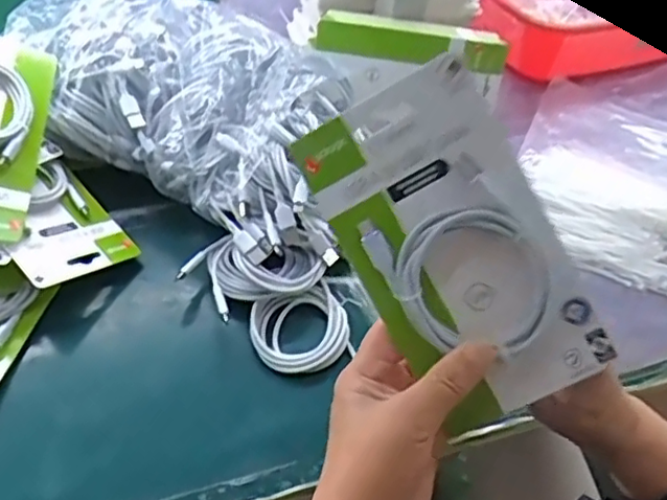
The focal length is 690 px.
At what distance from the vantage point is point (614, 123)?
0.783 metres

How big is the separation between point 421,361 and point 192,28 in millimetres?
436

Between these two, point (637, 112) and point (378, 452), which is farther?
point (637, 112)

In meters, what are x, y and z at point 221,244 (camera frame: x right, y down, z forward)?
(-0.099, -0.005, 0.602)

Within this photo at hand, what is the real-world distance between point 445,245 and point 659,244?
382 millimetres

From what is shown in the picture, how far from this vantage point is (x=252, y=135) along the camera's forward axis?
1.998 ft

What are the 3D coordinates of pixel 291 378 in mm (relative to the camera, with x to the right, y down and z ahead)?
(-34, 102, 547)

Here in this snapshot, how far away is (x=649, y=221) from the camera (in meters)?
0.644

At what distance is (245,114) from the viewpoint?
0.603m

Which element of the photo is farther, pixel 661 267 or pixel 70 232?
pixel 661 267

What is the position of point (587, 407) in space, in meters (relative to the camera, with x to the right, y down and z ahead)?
(0.146, 0.091, 0.395)

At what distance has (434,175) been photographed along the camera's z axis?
348 millimetres

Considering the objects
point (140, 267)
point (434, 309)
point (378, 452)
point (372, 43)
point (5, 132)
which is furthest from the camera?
point (372, 43)

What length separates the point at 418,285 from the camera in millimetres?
353

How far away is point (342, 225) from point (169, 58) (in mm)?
343

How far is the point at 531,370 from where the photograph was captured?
348 mm

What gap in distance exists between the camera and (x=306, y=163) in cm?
35.9

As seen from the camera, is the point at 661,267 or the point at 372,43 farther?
the point at 372,43

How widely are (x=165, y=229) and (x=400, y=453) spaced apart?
40.2 centimetres

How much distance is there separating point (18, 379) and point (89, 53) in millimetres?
285

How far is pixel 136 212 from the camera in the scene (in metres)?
0.651

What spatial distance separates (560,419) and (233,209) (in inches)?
12.75

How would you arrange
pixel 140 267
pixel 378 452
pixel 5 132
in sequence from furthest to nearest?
pixel 140 267 → pixel 5 132 → pixel 378 452
